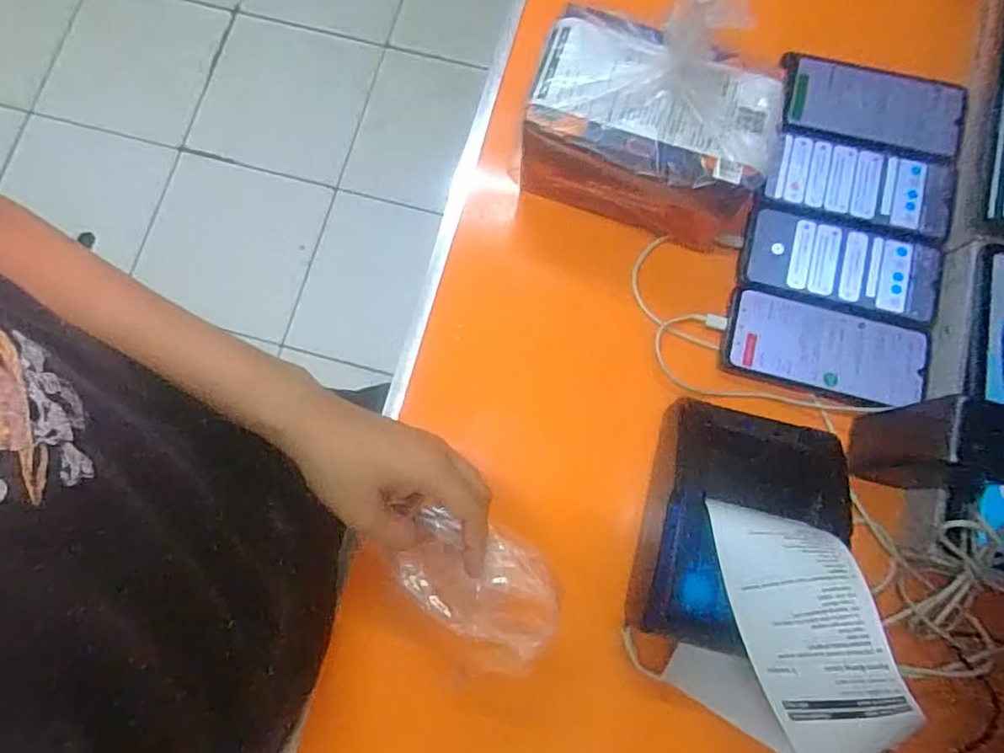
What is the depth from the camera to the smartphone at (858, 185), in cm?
53.6
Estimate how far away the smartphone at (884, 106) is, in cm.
54.5
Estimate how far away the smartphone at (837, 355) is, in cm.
51.4
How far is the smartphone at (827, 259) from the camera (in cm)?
52.9
